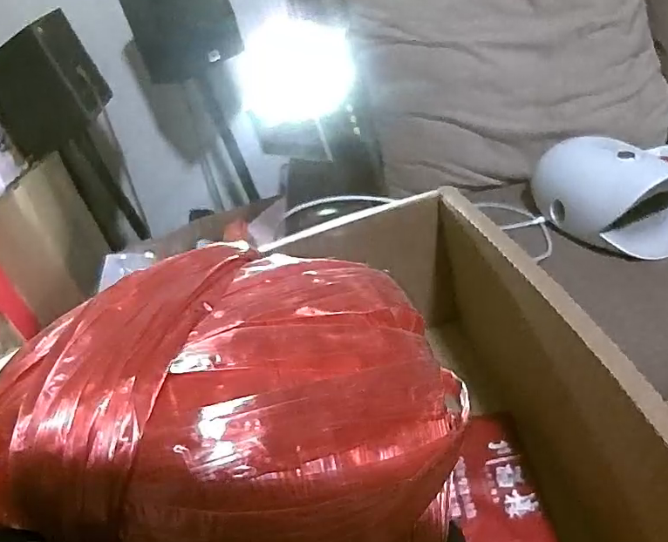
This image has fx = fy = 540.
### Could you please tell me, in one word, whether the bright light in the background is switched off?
No

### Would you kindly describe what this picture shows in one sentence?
A large bundle of shiny red plastic strands is at an open cardboard box, with a brown couch, a rounded white object with a dark opening, black speakers on stands and a bright light in the background.

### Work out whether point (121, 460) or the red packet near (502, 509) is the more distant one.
the red packet near (502, 509)

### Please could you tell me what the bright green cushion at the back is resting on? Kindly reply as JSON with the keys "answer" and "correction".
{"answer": "the couch seat", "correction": "The cushion is brownish-grey, not bright green."}

